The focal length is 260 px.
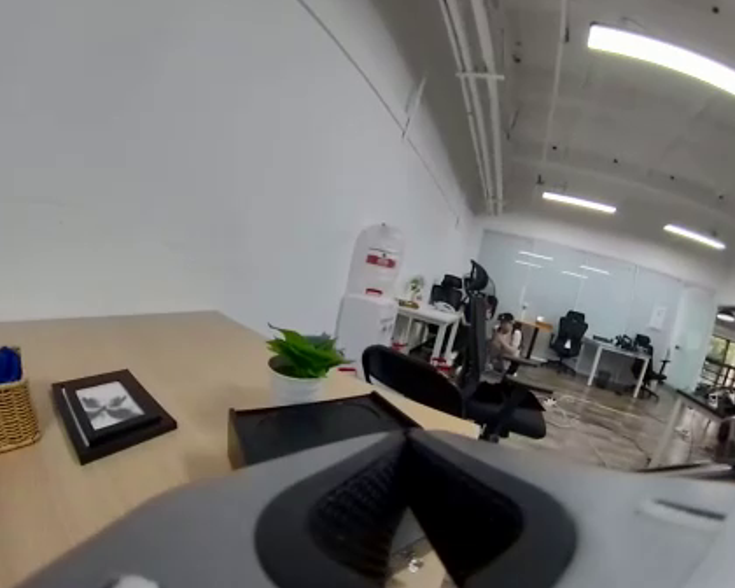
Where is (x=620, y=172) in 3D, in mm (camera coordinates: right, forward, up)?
(4068, 2972, 2089)

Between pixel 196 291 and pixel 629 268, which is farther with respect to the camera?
pixel 629 268

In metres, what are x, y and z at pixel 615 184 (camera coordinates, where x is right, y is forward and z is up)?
(4.289, 3.292, 2.021)

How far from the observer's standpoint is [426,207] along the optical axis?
2.645 metres

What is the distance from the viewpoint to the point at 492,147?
270.2 centimetres

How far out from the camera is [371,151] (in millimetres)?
1614

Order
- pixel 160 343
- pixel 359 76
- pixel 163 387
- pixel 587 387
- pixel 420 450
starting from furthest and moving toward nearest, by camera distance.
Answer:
pixel 587 387 > pixel 359 76 > pixel 160 343 > pixel 163 387 > pixel 420 450

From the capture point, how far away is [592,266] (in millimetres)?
3681

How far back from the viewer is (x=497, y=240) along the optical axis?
4527 mm

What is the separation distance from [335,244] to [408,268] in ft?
4.043

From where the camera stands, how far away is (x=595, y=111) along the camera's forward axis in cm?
229.7

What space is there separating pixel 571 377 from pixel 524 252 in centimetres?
236.4

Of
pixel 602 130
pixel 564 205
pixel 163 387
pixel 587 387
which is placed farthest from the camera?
pixel 564 205

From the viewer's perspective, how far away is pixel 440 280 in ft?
12.447

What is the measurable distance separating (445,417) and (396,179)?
1.865 meters

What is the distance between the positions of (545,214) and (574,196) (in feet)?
2.679

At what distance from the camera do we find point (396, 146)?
185.6 centimetres

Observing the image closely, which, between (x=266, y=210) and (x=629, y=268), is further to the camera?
(x=629, y=268)

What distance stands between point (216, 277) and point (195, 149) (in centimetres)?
45.7

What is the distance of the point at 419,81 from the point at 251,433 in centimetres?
260.0

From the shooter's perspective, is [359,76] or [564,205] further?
[564,205]

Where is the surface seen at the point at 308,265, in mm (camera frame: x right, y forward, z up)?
(-314, 1396, 155)

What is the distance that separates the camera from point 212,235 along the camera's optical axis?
0.894 metres
